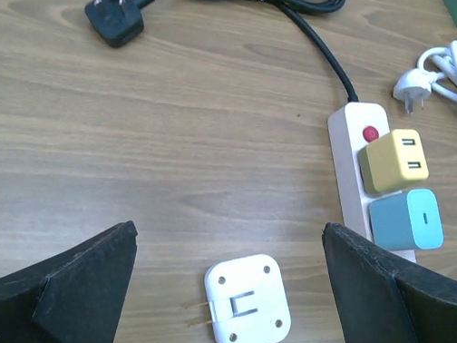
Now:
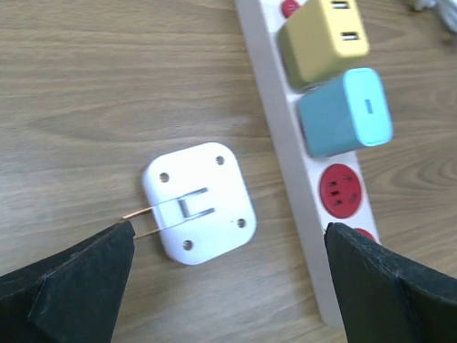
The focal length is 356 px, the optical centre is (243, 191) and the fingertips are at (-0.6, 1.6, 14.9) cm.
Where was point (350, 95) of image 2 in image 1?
[411, 209]
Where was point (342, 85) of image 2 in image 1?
[405, 200]
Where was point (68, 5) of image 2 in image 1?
[215, 121]
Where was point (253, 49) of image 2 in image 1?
[338, 159]
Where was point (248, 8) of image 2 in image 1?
[338, 130]
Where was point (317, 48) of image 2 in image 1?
[388, 170]
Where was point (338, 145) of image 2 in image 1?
[398, 244]
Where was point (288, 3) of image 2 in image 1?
[370, 129]
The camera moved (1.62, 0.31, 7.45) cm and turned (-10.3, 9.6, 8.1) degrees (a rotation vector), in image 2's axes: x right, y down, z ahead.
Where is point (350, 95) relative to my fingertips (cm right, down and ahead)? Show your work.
Match in image 1: (411, 209)
Lens distortion: small
Corrected for the turn = (411, 209) rotated by (10.3, -9.6, -8.1) degrees = (341, 127)
Shift in y = 127 - 95 = 32 px
Pixels from centre = 127 - 191 = -64 px
Depth = (focal length · move down - pixels from centre · move ahead) / shift = (356 · 0.31 - (-64) · 7.45) / 32 = (110.36 - (-476.8)) / 32 = 587.16 / 32 = 18.3 cm
Right of the camera = (x - centre x) · depth / focal length = (350 - 243) · 18.3 / 356 = 5.5 cm
Down from the camera = (y - centre y) · depth / focal length = (95 - 191) · 18.3 / 356 = -4.9 cm
Offset = (right, down, depth) - fingertips = (5.5, -4.9, 18.3) - (-0.6, 1.6, 14.9) = (6.1, -6.5, 3.4) cm
If I closed now, would that point be between the fingertips? no
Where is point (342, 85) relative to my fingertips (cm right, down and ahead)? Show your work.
Match in image 1: (405, 200)
Lens distortion: small
Corrected for the turn = (405, 200) rotated by (10.3, -9.6, -8.1) degrees = (335, 119)
Shift in y = 119 - 85 = 34 px
Pixels from centre = 119 - 191 = -72 px
Depth = (focal length · move down - pixels from centre · move ahead) / shift = (356 · 0.31 - (-72) · 7.45) / 34 = (110.36 - (-536.4)) / 34 = 646.76 / 34 = 19.0 cm
Right of the camera = (x - centre x) · depth / focal length = (342 - 243) · 19.0 / 356 = 5.3 cm
Down from the camera = (y - centre y) · depth / focal length = (85 - 191) · 19.0 / 356 = -5.7 cm
Offset = (right, down, depth) - fingertips = (5.3, -5.7, 19.0) - (-0.6, 1.6, 14.9) = (5.9, -7.3, 4.1) cm
If I closed now, would that point be between the fingertips? no
